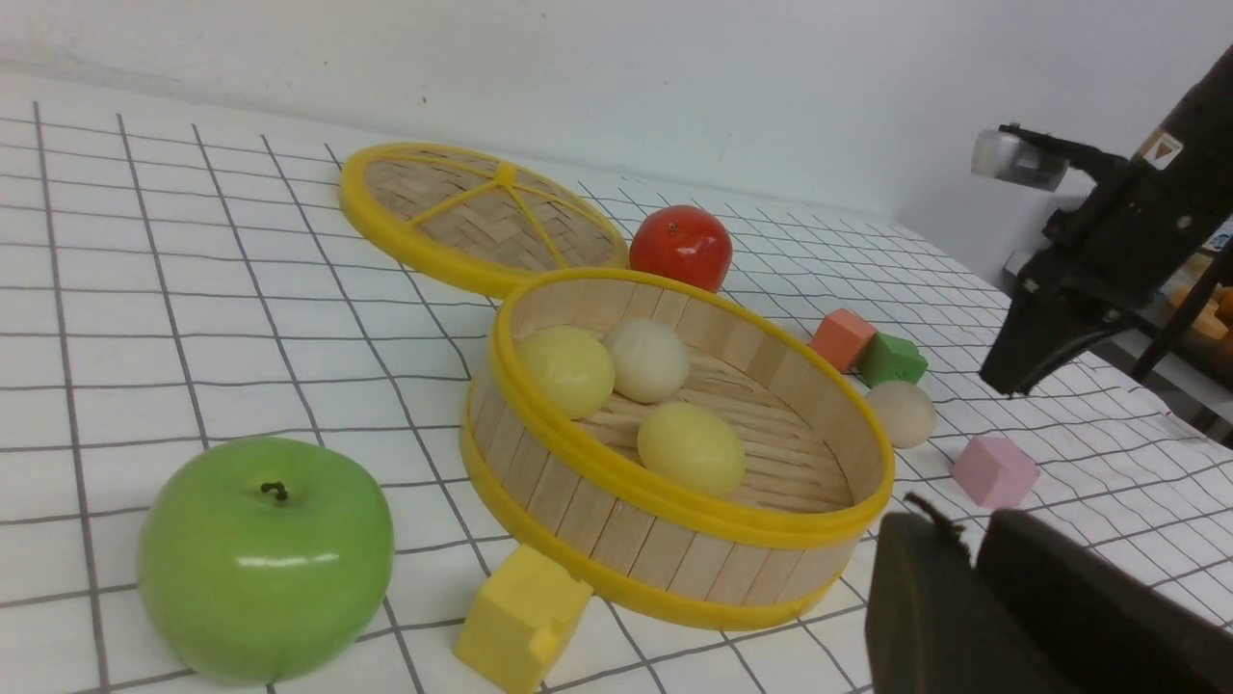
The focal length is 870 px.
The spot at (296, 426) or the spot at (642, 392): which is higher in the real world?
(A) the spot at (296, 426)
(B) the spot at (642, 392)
B
